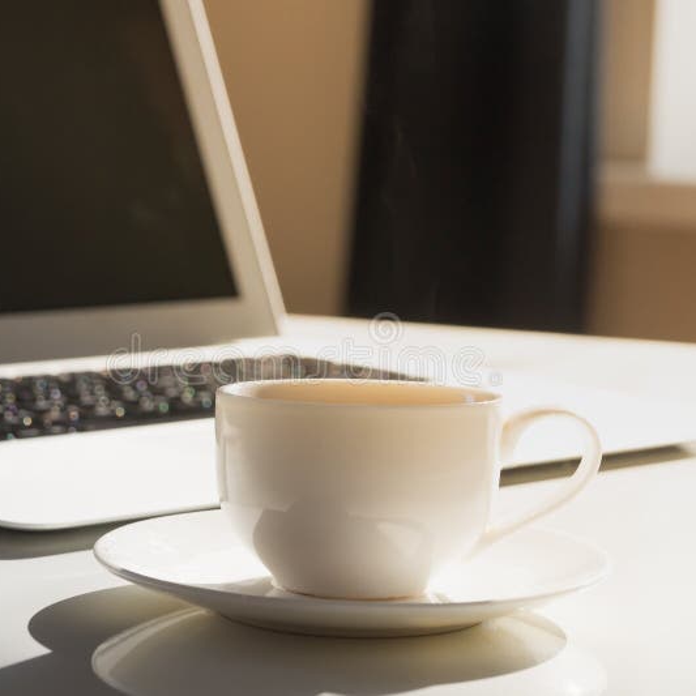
Is the width of the cup handle @ (564, 490) above 1.2 centimeters? -> yes
distance from camera to the white coffee cup @ (371, 479)? Report lengths in cm. Number only. -> 58.3
how far away is the cup rim @ (248, 385) from the camera in this shot
Report lengths in cm. Number only. -> 62.3
Which is larger when measured along its greatest length, the white coffee cup @ (371, 479) or the cup rim @ (248, 385)? -> white coffee cup
